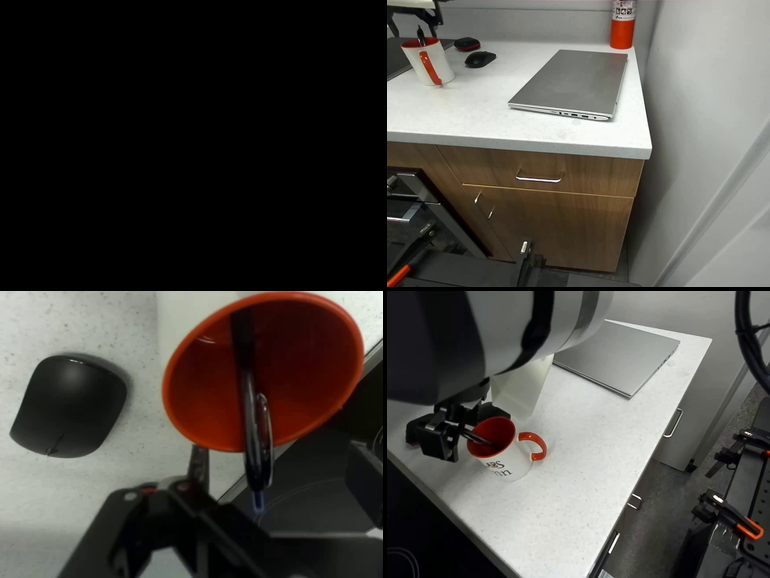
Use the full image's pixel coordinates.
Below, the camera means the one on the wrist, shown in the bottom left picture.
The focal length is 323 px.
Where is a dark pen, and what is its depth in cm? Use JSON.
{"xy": [252, 402], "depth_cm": 15.6}
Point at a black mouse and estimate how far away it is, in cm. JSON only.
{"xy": [71, 406], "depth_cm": 22.6}
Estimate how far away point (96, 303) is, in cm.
19.5
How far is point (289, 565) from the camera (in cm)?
7.4
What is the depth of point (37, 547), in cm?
41.6
